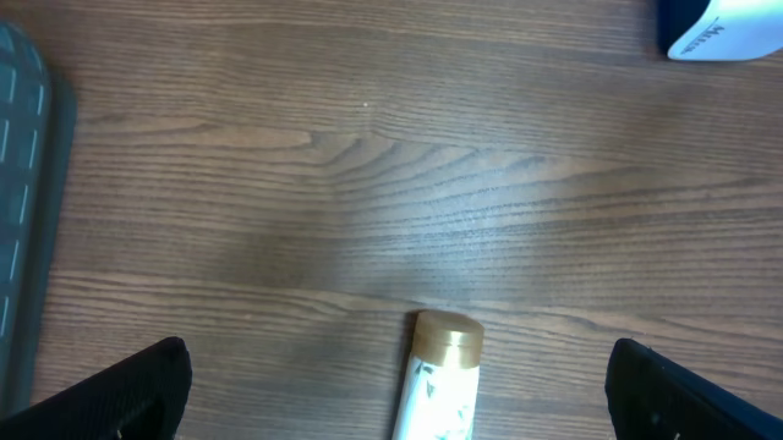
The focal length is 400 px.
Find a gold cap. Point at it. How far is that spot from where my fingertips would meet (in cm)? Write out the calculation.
Where the fingertips would meet: at (389, 361), depth ≈ 9.5 cm
Gold cap: at (447, 334), depth ≈ 26.0 cm
Ahead = object depth − fingertip depth = 26.0 − 9.5 = 16.5 cm
Right of the fingertips ≈ 3.6 cm
Down from the fingertips ≈ 4.0 cm
Total distance = √(ahead² + right² + down²) = √(16.5² + 3.6² + 4.0²) = 17.4 cm
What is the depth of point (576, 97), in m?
0.321
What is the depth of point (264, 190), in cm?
30.7
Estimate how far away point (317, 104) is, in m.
0.313
